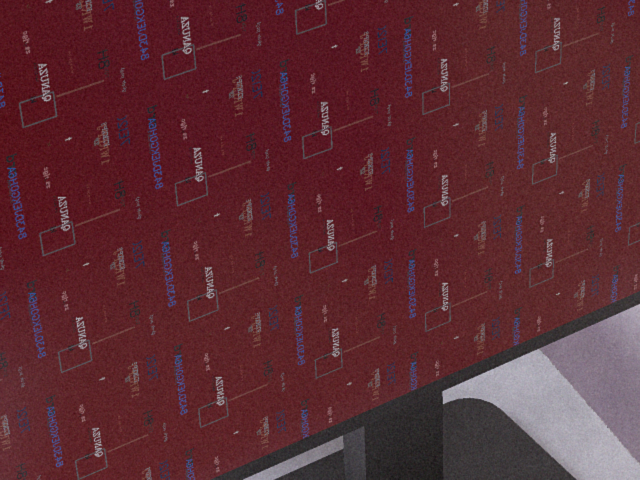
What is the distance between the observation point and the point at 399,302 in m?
1.076

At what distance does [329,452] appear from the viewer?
1259 mm

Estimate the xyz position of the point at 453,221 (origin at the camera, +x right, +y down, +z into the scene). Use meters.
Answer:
(0.073, -0.010, 1.066)

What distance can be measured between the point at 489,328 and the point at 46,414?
28.2 cm

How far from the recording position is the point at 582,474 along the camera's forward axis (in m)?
1.233

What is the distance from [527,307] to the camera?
3.727 feet

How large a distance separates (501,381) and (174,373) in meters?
0.359

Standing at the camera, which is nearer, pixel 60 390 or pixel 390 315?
pixel 60 390

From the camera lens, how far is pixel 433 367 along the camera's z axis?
1.118 m

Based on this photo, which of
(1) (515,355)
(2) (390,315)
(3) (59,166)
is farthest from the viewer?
(1) (515,355)

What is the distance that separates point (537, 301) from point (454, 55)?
19.6cm

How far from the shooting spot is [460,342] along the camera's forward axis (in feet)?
3.674

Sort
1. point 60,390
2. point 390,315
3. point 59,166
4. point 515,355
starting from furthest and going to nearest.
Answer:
point 515,355
point 390,315
point 60,390
point 59,166

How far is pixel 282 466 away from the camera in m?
1.250

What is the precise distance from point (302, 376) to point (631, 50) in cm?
25.6

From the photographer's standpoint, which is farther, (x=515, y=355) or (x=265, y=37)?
(x=515, y=355)

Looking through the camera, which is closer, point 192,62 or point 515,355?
point 192,62

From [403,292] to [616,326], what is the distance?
609 mm

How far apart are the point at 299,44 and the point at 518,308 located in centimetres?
26.2

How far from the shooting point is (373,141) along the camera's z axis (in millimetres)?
1005

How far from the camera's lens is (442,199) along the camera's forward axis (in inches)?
41.47

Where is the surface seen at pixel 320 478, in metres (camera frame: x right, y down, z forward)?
(0.000, 0.150, 1.225)

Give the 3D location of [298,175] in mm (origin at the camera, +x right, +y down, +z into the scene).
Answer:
(-11, -33, 989)
